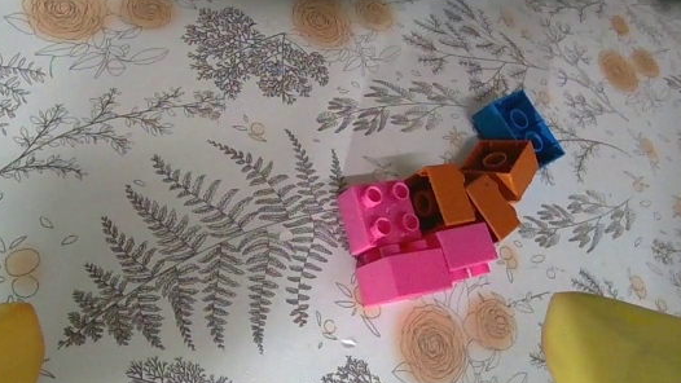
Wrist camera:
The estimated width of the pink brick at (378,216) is 3 cm.
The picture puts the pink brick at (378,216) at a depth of 25 cm.
